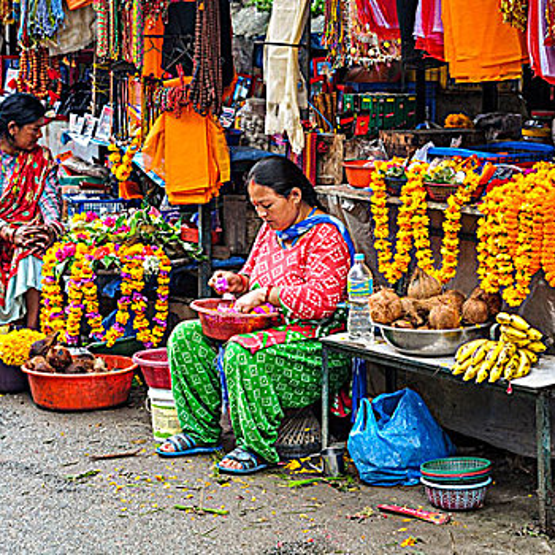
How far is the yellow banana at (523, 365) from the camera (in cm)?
457.8
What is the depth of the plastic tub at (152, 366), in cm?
603.1
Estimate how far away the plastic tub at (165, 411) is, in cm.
599.2
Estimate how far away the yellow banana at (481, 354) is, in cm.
468.8
